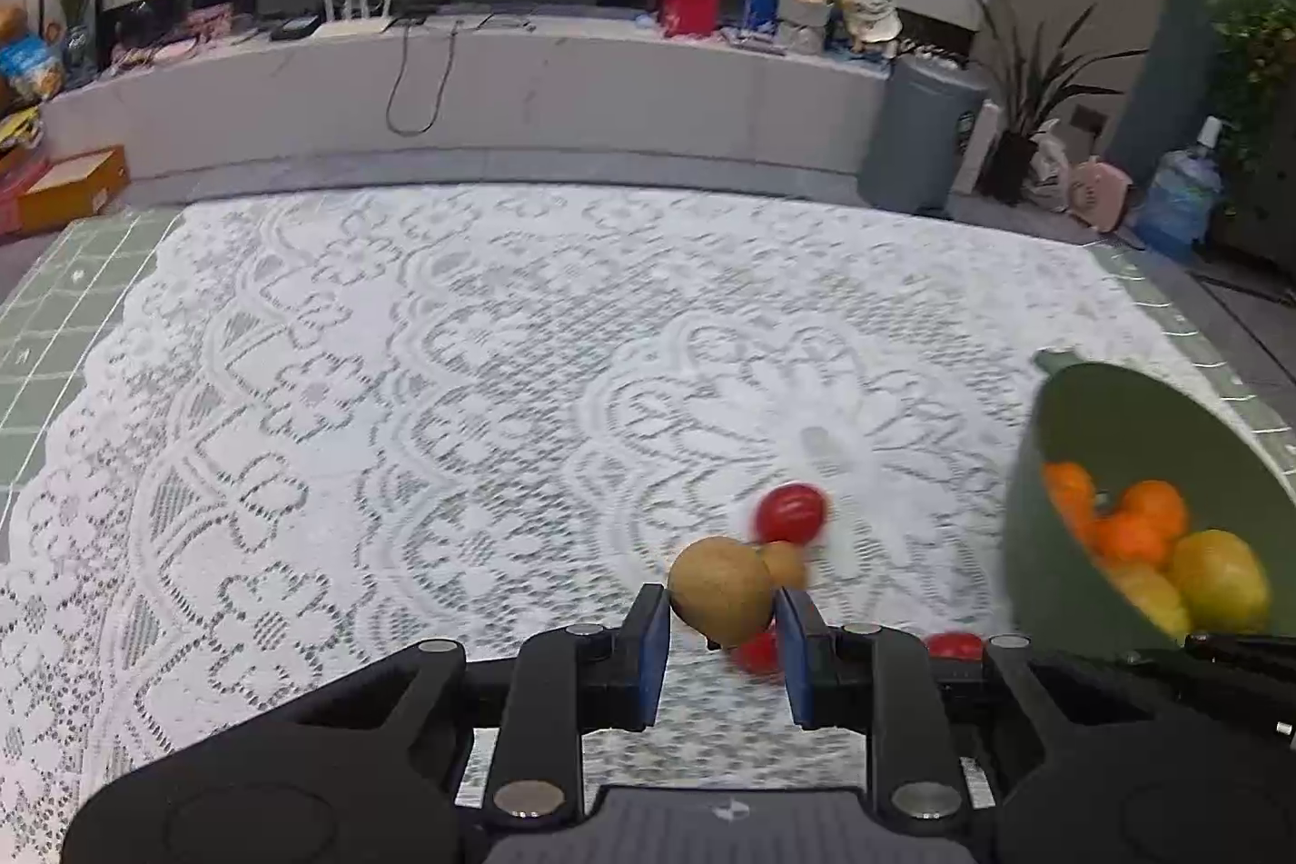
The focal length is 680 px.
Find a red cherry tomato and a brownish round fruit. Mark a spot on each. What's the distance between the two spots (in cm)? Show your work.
Red cherry tomato: pixel (795, 512), depth ≈ 28.7 cm
Brownish round fruit: pixel (718, 581), depth ≈ 14.9 cm
Gap in the image plane ≈ 3.0 cm
Depth gap = 28.7 − 14.9 = 13.8 cm
Straight-line distance = √(gap in the image plane² + depth gap²) = √(3.0² + 13.8²) = 14.1 cm
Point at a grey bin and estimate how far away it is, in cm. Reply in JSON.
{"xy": [931, 102], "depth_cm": 145.0}
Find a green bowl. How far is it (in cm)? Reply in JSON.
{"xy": [1117, 422], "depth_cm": 33.9}
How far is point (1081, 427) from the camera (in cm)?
33.7
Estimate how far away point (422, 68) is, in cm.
130.9
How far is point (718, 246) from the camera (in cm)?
48.9
